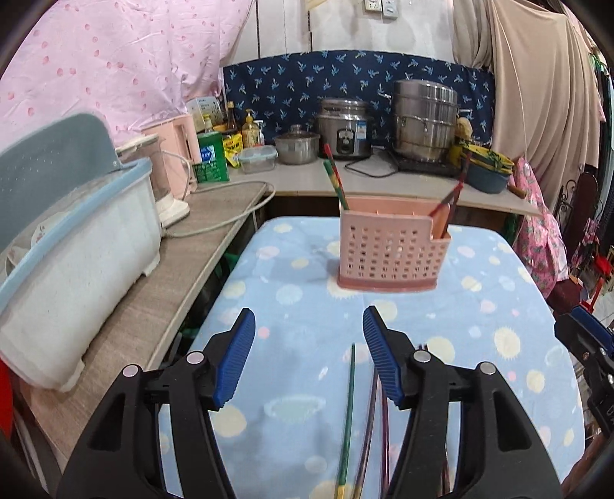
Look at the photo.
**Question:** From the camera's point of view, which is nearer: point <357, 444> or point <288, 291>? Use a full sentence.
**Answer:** Looking at point <357, 444> and point <288, 291>, what sits nearer the lens is point <357, 444>.

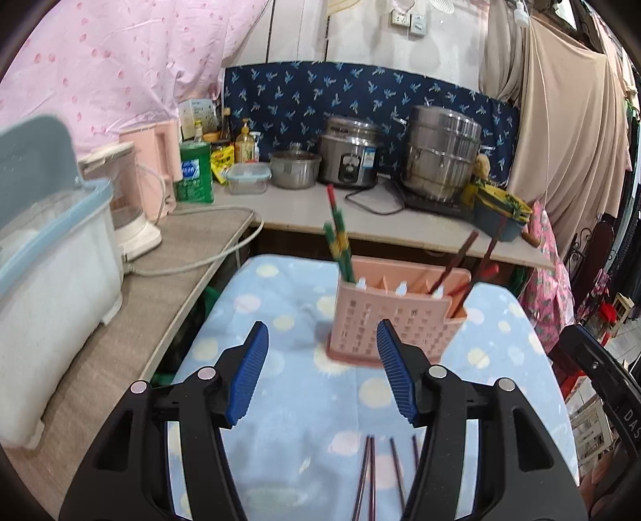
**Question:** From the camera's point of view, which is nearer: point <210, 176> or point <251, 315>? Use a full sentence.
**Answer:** Looking at point <210, 176> and point <251, 315>, what sits nearer the lens is point <251, 315>.

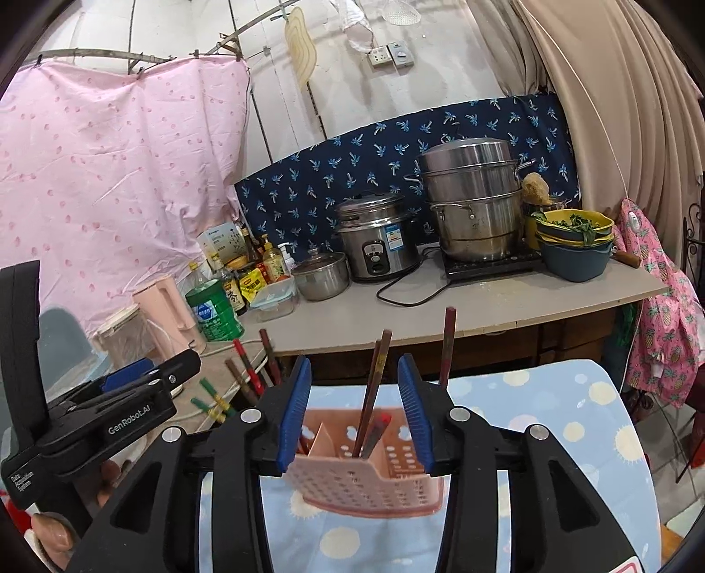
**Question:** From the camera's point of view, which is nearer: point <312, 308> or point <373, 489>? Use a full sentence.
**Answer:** Looking at point <312, 308> and point <373, 489>, what sits nearer the lens is point <373, 489>.

